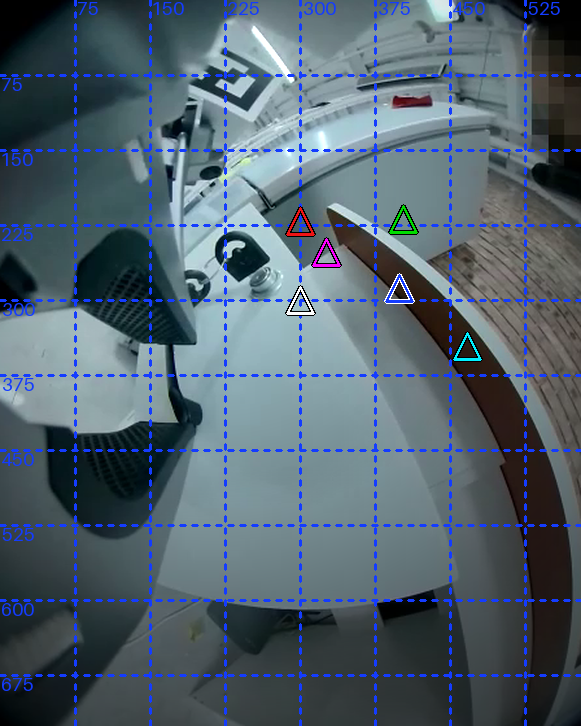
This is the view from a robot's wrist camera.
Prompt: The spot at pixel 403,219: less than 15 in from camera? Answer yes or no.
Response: no

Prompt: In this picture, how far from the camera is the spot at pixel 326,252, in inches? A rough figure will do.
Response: 22 in

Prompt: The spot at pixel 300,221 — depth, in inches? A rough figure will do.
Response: 18 in

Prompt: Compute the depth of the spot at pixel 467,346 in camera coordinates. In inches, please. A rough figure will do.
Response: 5 in

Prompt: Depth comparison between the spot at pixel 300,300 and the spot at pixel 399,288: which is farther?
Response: the spot at pixel 399,288

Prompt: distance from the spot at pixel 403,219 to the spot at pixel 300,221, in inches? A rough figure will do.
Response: 14 in

